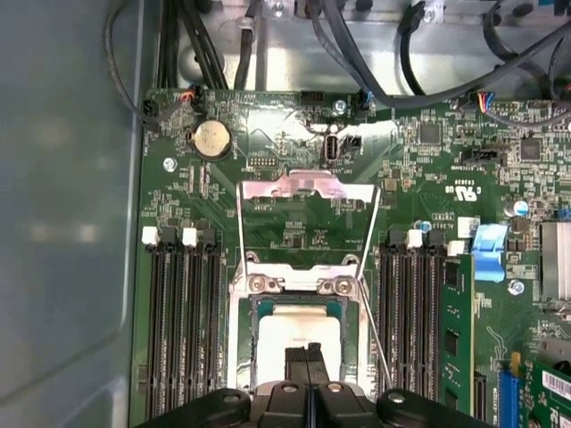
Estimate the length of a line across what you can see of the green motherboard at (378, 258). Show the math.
True span ≈ 22.5 cm
Opposite edges: (137, 258), (541, 259)
Span in pixels = √((541 − 137)² + (259 − 258)²) = 404 px
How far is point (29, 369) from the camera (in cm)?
11.7
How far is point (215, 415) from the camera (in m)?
0.091
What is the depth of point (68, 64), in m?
0.134
